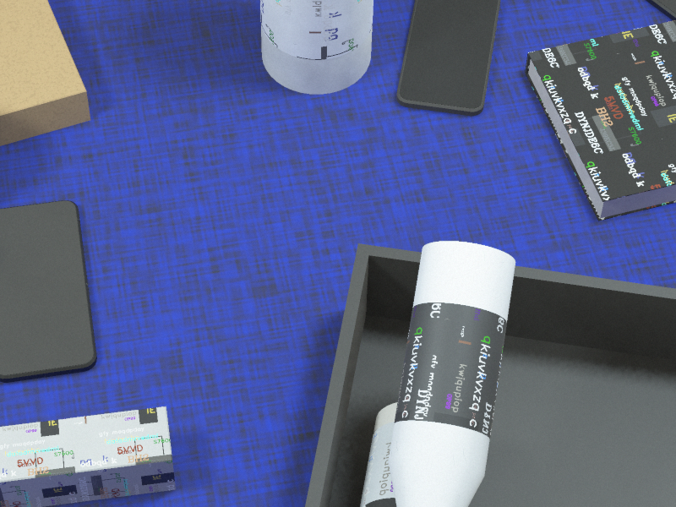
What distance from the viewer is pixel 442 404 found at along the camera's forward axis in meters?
1.095

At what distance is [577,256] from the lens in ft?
4.390

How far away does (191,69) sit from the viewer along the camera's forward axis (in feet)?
4.736

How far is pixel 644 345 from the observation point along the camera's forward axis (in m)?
1.273

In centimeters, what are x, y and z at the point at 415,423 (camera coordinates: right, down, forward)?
(4.7, 10.3, 109.8)

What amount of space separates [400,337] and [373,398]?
5.5 centimetres

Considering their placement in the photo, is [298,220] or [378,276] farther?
[298,220]

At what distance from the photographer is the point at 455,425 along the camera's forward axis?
3.584 feet

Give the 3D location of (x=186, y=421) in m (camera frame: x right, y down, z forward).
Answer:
(-0.105, 0.116, 1.248)

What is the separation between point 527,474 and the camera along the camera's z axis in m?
1.224

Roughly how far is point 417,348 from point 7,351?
321 mm

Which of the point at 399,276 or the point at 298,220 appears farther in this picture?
the point at 298,220

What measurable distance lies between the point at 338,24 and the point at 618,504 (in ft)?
1.381

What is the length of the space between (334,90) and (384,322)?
0.226 meters

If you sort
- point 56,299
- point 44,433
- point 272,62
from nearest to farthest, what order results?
1. point 44,433
2. point 56,299
3. point 272,62

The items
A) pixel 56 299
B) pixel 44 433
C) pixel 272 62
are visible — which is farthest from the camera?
pixel 272 62

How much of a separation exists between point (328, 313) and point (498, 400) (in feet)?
0.461

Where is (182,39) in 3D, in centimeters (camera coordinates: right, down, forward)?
(-12.5, -17.3, 146.3)

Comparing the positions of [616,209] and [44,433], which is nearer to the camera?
[44,433]

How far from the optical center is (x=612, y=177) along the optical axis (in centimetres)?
135.3

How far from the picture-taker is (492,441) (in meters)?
1.239

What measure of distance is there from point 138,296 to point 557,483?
1.085ft

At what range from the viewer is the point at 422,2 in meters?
1.480
